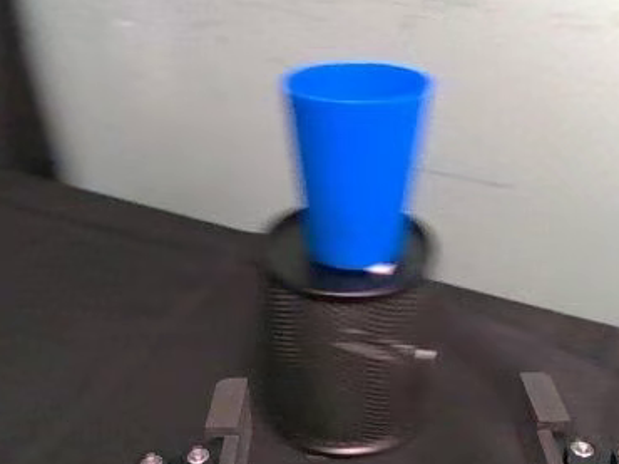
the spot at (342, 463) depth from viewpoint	327 mm
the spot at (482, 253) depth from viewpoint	743 mm
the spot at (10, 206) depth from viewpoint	562 mm
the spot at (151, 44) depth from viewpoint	843 mm
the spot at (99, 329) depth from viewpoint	420 mm
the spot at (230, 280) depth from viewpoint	463 mm
